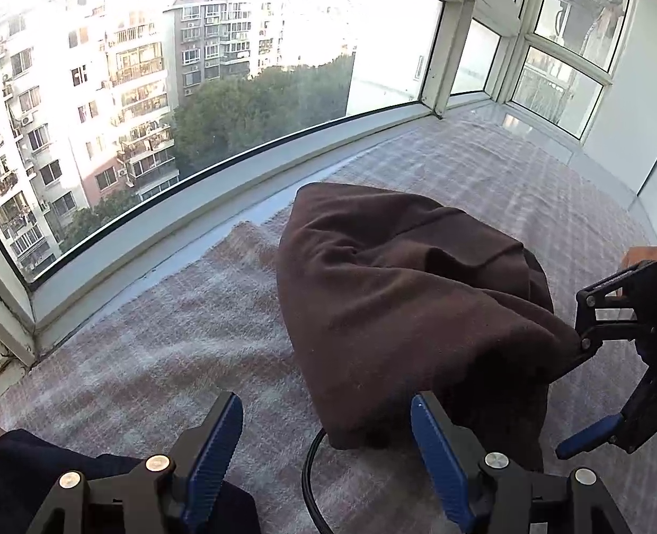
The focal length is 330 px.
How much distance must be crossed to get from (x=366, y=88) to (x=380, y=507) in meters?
0.596

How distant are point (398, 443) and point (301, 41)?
0.465m

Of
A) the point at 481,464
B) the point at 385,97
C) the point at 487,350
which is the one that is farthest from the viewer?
the point at 385,97

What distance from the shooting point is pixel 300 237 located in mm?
255

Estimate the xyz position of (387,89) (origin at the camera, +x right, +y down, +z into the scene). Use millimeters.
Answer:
(115, -358, 569)

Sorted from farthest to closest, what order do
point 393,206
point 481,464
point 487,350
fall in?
point 393,206 > point 487,350 > point 481,464

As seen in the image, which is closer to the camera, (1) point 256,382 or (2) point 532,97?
(1) point 256,382

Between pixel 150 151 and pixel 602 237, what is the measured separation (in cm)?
72.1

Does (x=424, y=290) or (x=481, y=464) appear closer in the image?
(x=481, y=464)

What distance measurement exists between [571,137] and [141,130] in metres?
1.498

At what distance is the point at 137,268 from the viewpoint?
264 millimetres

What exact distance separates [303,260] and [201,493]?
0.189 m

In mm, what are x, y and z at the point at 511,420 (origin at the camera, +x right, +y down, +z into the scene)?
(124, 98, 172)

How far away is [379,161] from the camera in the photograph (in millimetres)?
455

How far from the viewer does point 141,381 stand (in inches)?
7.57

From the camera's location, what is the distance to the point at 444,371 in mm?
158

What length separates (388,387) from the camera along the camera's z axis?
16.5cm

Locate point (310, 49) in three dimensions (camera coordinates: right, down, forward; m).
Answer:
(-0.025, -0.309, 0.379)

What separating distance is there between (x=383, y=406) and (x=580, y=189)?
77.2cm

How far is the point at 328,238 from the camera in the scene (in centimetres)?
25.5

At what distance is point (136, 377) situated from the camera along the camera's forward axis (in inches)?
7.63

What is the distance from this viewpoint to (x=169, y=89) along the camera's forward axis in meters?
0.262

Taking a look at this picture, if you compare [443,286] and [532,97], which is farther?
[532,97]
